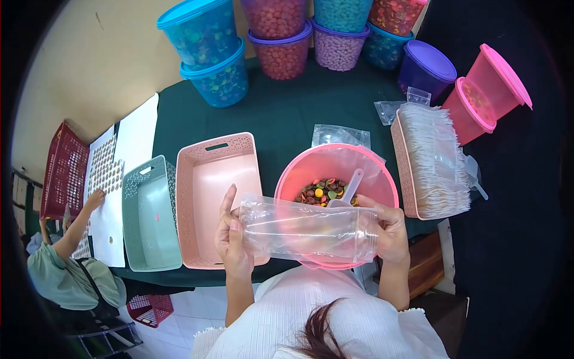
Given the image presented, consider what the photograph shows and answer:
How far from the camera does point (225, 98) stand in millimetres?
524

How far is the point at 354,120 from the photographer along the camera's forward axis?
0.525 m

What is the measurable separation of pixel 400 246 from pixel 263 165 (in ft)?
1.298

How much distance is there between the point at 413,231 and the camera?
44.4cm

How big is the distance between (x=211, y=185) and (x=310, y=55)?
59.0 cm

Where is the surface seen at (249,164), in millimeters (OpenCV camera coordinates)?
(-117, -26, 501)

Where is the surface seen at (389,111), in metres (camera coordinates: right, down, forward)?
(0.325, -0.207, 0.520)

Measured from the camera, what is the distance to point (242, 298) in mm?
236

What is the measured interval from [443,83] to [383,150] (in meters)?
0.356

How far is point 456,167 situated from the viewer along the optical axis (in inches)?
13.84

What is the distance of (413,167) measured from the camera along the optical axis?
0.386 m

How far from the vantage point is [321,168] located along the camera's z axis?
18.61 inches

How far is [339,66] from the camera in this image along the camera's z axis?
0.569 meters

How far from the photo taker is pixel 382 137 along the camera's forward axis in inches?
19.80

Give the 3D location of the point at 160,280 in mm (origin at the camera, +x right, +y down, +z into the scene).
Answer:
(-409, 333, 392)

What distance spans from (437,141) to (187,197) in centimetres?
70.2

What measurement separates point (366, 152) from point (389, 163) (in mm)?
229
